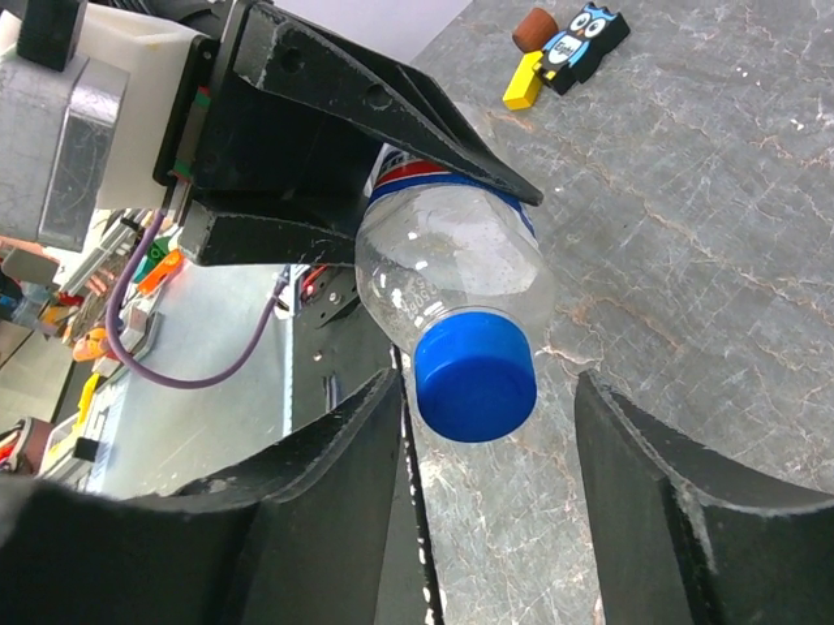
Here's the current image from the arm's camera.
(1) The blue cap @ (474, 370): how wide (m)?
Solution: 0.028m.
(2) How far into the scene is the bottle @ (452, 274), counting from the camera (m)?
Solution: 0.163m.
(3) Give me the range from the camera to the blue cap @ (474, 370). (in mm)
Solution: 129mm.
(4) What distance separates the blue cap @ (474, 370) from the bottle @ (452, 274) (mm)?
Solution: 42mm.
